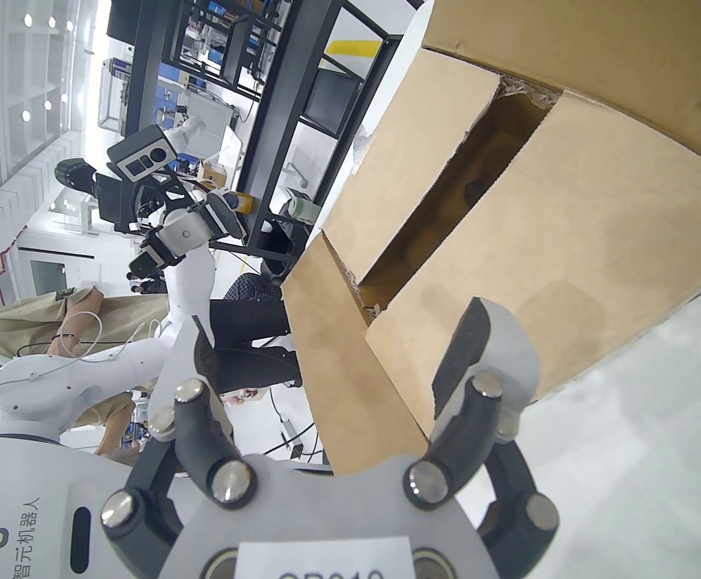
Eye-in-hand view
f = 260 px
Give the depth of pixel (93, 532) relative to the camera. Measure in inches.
The camera is 11.2 inches from pixel (93, 532).
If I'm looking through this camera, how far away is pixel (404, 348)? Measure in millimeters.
It's about 230 millimeters away.
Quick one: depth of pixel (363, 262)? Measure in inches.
Its depth is about 12.4 inches.
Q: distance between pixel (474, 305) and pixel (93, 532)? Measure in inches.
That's roughly 19.2 inches.
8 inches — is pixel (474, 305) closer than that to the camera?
yep
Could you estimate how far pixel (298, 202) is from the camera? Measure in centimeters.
Close to 102.8 centimeters.
